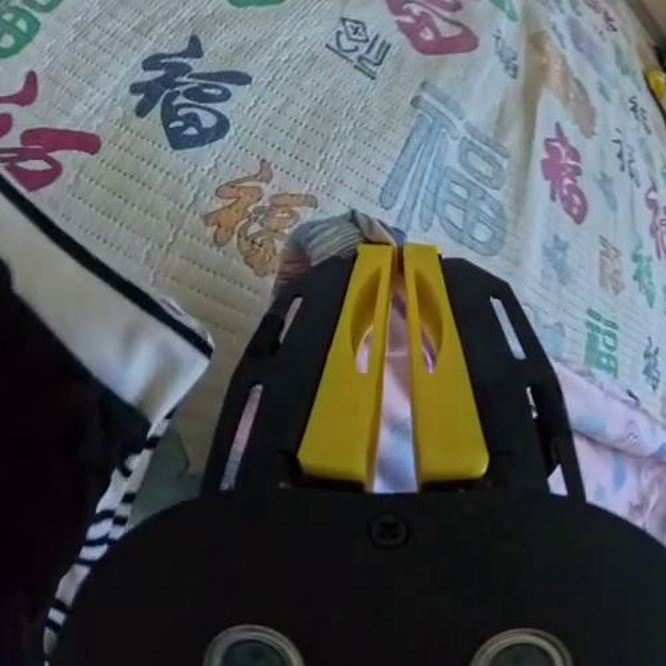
range offset the point at (636, 216) behind the point at (215, 372) (mm)	246
the point at (662, 43) z-depth (mm)	802
measured distance the point at (89, 341) to the point at (215, 372) (mm)	93
farther one between the point at (598, 349) and the point at (115, 29)	point at (598, 349)
sensor-to-point at (89, 341) distance (mm)	130
the point at (205, 3) distance to camera (mm)	208
